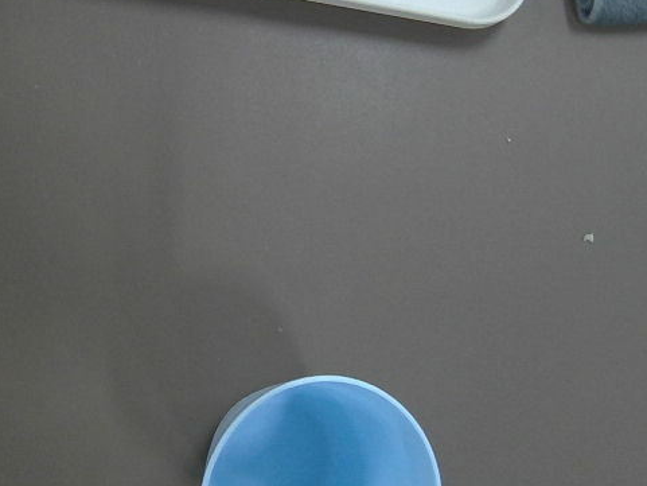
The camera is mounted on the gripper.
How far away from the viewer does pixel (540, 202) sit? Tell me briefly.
Somewhere near 12.7 inches.
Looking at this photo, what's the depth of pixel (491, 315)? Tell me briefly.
That's 12.0 inches.
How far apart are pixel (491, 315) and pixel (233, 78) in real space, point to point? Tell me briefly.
The distance is about 6.5 inches.
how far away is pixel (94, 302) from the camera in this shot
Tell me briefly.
About 10.2 inches.
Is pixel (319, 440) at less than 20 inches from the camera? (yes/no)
Yes.
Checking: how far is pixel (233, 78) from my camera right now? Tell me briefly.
Approximately 11.4 inches.
